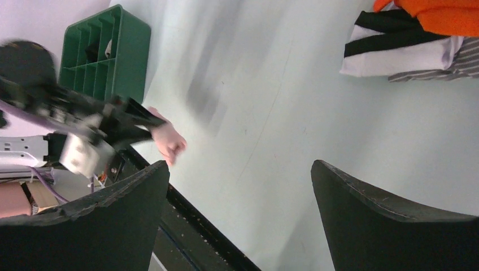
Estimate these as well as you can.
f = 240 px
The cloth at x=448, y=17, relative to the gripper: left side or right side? Right.
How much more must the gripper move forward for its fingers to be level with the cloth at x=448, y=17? 16.1 centimetres.
